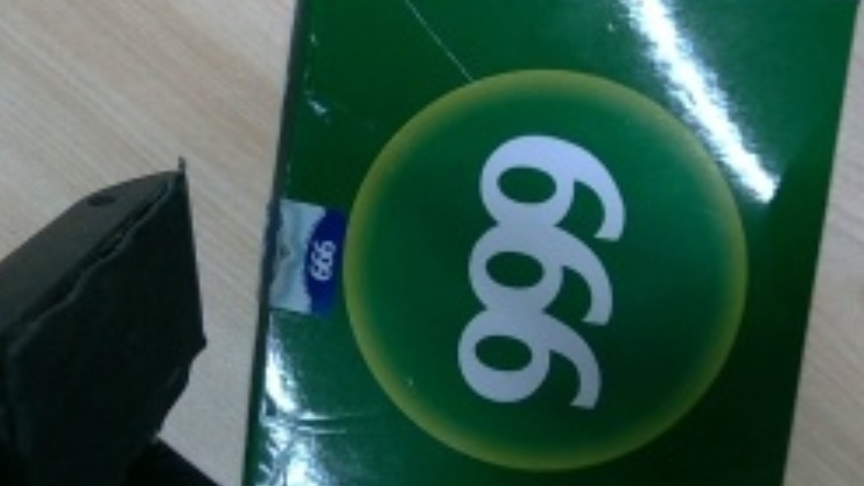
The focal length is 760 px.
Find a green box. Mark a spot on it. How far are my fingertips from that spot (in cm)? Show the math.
Where the fingertips would meet: at (527, 197), depth: about 11.2 cm
Green box: at (564, 113), depth: about 9.9 cm
Ahead = object depth - fingertip depth = 9.9 - 11.2 = -1.3 cm
Right of the fingertips: about 0.4 cm
Down from the fingertips: about -1.2 cm
Total distance = sqrt(ahead^2 + right^2 + down^2) = sqrt((-1.3)^2 + 0.4^2 + (-1.2)^2) = 1.8 cm
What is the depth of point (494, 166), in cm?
9.9
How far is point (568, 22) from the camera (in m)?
0.098
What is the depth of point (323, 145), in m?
0.100
